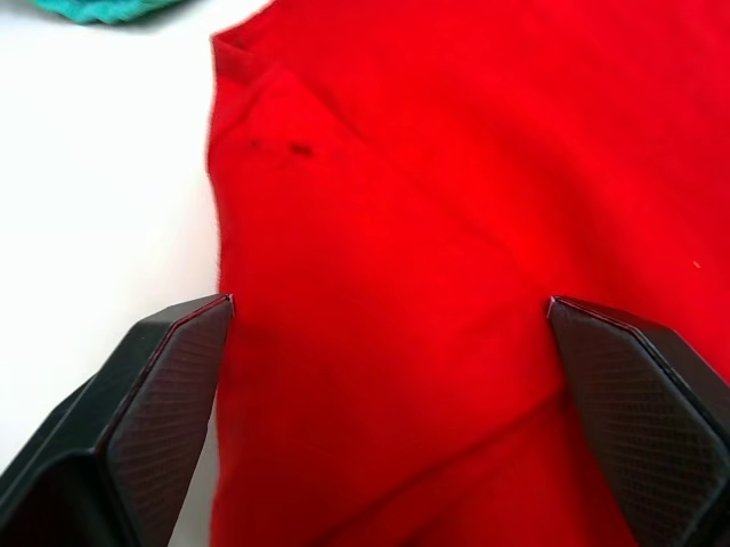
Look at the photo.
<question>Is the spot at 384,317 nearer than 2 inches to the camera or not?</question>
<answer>no</answer>
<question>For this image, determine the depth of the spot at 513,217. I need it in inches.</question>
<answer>The z-distance from the camera to the spot at 513,217 is 4.2 inches.</answer>
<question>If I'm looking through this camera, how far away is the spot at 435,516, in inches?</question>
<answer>The spot at 435,516 is at a depth of 3.1 inches.</answer>
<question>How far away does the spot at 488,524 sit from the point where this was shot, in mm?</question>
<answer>The spot at 488,524 is at a depth of 79 millimeters.</answer>
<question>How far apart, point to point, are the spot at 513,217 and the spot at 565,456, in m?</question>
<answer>As the crow flies, the spot at 513,217 to the spot at 565,456 is 0.054 meters.</answer>
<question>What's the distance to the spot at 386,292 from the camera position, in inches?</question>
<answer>From where the picture was taken, the spot at 386,292 is about 3.8 inches away.</answer>
